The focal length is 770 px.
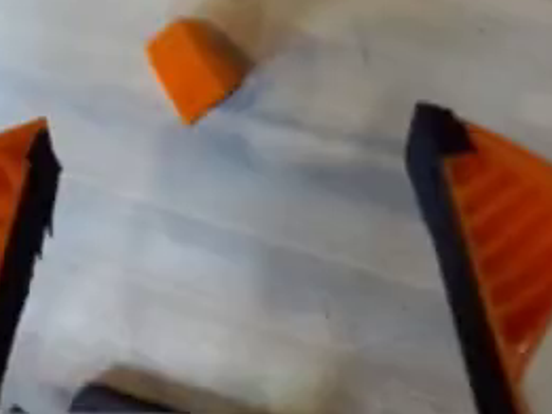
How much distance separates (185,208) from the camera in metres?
0.372

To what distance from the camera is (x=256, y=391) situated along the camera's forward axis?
38.7 cm

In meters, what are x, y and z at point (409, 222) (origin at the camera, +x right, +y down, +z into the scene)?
(0.062, 0.007, 0.371)

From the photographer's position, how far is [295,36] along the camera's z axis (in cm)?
35.8

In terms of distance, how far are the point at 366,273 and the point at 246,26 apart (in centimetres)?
13.0

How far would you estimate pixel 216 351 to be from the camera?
384 millimetres

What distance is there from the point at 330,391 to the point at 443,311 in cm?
6.6

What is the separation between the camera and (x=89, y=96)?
0.365 meters

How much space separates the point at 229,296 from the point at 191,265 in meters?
0.024

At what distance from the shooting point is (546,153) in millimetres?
364

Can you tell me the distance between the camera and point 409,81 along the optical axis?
0.360 m

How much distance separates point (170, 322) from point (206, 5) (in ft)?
0.507

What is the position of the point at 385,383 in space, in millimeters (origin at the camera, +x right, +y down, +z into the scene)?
(51, 83, 384)

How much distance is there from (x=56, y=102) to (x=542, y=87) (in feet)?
0.745

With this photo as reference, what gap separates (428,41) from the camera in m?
0.356

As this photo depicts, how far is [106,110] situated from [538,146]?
20.2cm

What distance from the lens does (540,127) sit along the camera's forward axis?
1.185 feet

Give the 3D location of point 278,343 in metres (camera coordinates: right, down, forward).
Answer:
(0.000, 0.065, 0.383)
